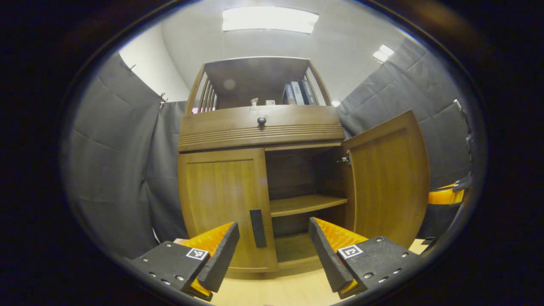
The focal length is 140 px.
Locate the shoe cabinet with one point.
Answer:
(259, 127)

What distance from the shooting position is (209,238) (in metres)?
0.094
